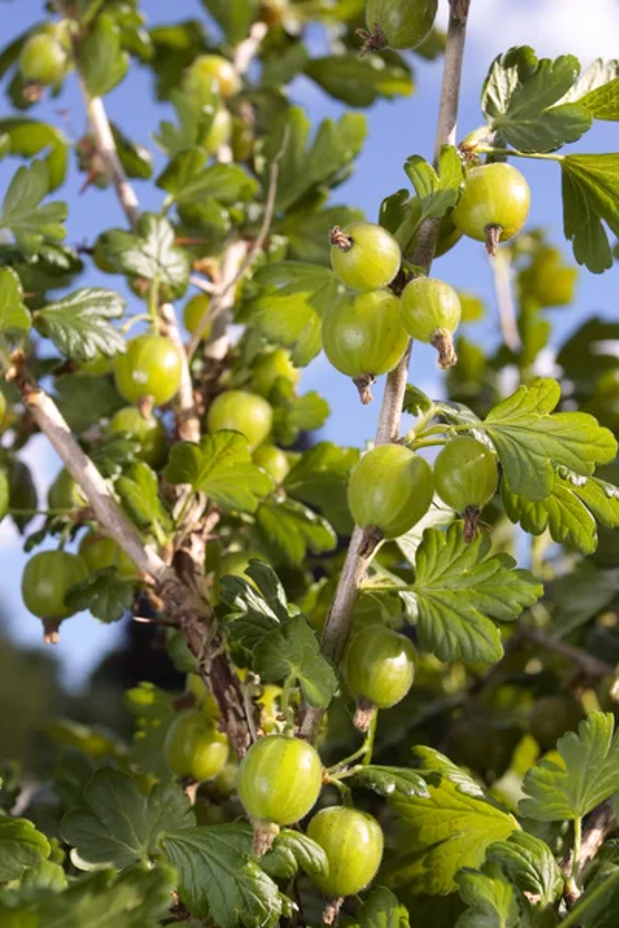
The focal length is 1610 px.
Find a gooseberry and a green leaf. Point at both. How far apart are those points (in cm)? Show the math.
Gooseberry: at (364, 337), depth ≈ 31.4 cm
Green leaf: at (466, 596), depth ≈ 32.5 cm
Gap across the image ≈ 5.5 cm
Depth gap = 32.5 - 31.4 = 1.1 cm
Distance = √(gap across the image² + depth gap²) = √(5.5² + 1.1²) = 5.6 cm
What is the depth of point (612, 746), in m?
0.33
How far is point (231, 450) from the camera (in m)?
0.37
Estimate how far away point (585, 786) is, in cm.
32.3
